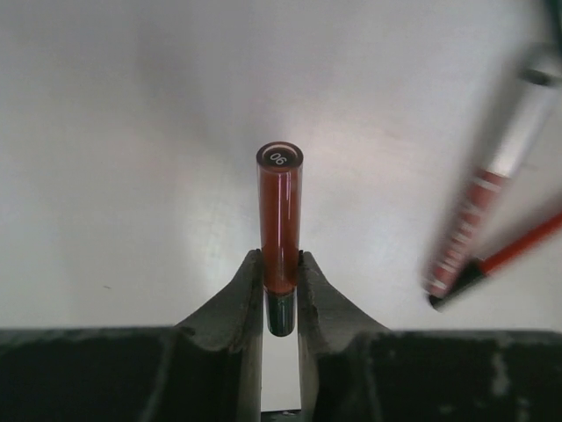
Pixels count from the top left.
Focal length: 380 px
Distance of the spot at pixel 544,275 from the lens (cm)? 24.8 centimetres.
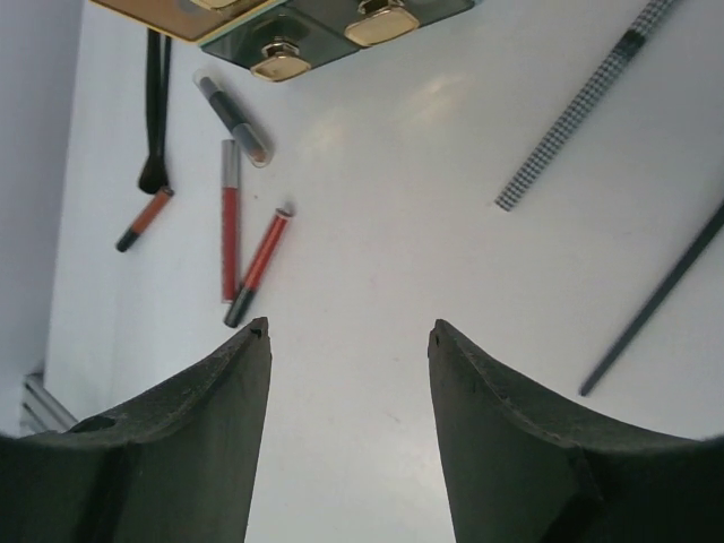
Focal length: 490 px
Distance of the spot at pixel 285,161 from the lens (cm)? 36.3 centimetres.
